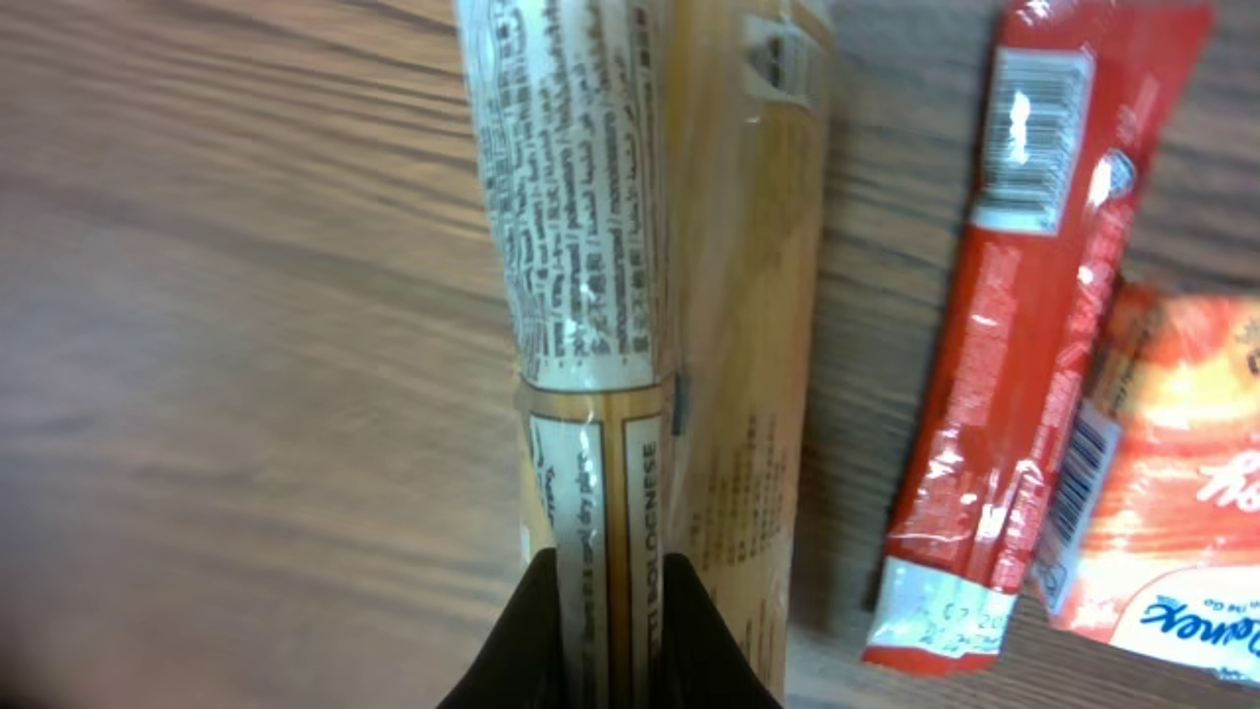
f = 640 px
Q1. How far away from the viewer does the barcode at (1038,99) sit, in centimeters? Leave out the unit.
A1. 12.2

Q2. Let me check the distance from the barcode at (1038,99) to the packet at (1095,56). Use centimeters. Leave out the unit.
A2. 1.1

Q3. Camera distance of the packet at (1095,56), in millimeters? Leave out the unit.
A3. 118

